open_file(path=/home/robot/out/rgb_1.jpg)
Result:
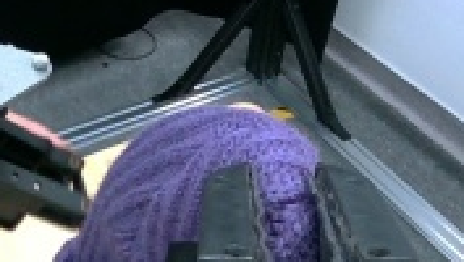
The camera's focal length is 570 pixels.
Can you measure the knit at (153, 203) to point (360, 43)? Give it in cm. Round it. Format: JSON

{"result_cm": 175}

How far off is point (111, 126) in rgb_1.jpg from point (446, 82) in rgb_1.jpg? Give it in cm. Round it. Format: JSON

{"result_cm": 93}

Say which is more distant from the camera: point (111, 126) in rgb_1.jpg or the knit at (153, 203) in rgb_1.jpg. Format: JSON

{"result": "point (111, 126) in rgb_1.jpg"}

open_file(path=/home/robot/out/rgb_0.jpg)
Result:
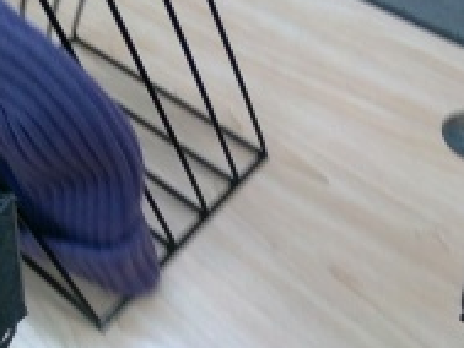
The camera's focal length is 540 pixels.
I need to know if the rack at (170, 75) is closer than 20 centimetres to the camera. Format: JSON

{"result": false}

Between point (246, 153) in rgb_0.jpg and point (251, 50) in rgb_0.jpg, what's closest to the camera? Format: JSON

{"result": "point (246, 153) in rgb_0.jpg"}

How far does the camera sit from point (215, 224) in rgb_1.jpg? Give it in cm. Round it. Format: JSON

{"result_cm": 9}

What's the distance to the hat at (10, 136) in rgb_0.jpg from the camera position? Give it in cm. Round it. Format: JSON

{"result_cm": 20}

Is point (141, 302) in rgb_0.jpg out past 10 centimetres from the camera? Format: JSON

{"result": true}

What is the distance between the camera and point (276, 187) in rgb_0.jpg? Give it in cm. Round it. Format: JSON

{"result_cm": 35}

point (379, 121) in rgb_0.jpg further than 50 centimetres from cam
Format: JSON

{"result": false}

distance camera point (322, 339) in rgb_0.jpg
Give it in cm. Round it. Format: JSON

{"result_cm": 30}

